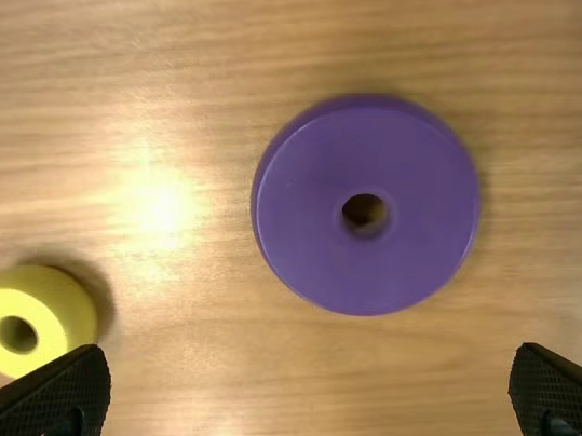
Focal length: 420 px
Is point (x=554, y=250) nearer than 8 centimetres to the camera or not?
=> No
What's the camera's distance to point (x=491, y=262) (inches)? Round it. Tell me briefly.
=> The camera sees point (x=491, y=262) at a depth of 6 inches.
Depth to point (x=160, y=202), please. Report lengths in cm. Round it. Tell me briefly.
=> The estimated depth of point (x=160, y=202) from the camera is 17 centimetres.
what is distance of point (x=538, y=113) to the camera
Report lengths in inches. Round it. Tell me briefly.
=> Point (x=538, y=113) lies at roughly 6 inches from the camera.
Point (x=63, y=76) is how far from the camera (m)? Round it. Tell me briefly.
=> The z-distance from the camera to point (x=63, y=76) is 0.16 metres.
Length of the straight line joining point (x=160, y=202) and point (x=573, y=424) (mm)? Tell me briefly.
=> Point (x=160, y=202) and point (x=573, y=424) sit about 145 millimetres from each other.
